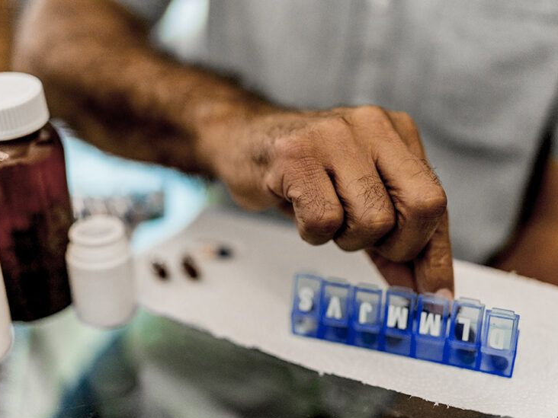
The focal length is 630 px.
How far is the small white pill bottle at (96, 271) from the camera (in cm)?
50.8
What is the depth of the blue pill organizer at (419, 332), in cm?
47.8
